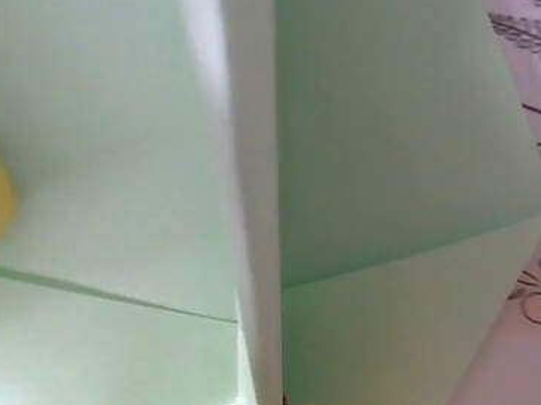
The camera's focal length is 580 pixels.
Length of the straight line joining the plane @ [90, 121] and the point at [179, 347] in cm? Around 4.7 cm
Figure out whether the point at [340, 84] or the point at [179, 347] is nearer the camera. The point at [340, 84]
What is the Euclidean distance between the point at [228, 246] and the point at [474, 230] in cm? Around 4.2 cm
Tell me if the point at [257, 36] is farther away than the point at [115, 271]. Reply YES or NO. NO
